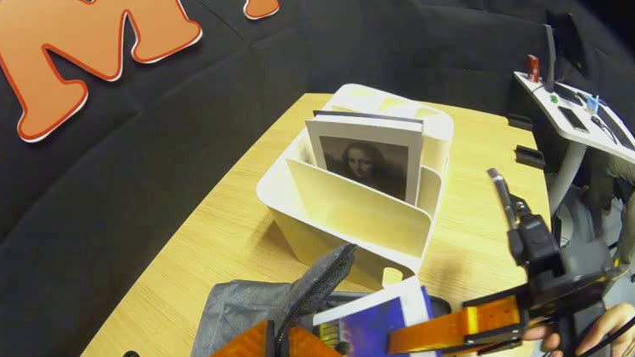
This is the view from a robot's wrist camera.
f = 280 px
[request] The spot at (167, 240) further away than the spot at (396, 34)? Format: JSON
[reply] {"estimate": false}
[request] Which is nearer to us in this shot, the spot at (177, 242) or the spot at (458, 100)? Format: JSON
[reply] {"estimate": "spot at (177, 242)"}
[request] Compare the spot at (151, 280) with the spot at (250, 99): which one is closer to the camera? Format: JSON
[reply] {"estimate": "spot at (151, 280)"}
